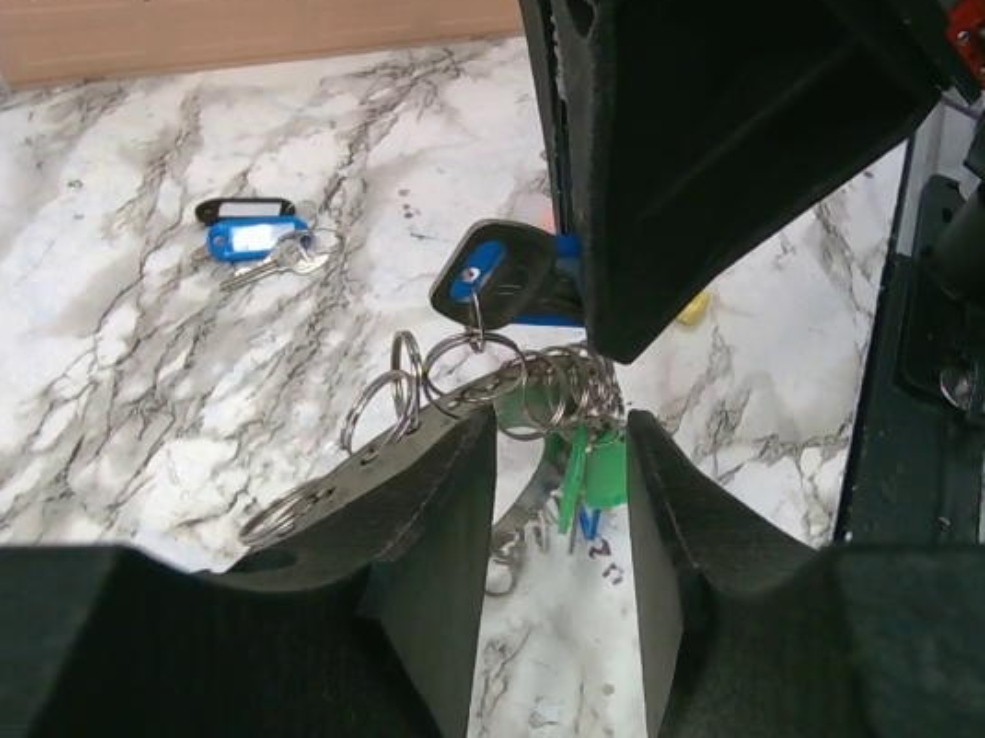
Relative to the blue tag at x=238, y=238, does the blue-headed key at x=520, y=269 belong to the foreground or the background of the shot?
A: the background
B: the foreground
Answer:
B: the foreground
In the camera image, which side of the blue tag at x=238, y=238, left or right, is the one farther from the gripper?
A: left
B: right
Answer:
A: left
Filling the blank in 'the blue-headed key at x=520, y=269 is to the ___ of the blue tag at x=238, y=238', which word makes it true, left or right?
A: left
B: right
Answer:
B: right
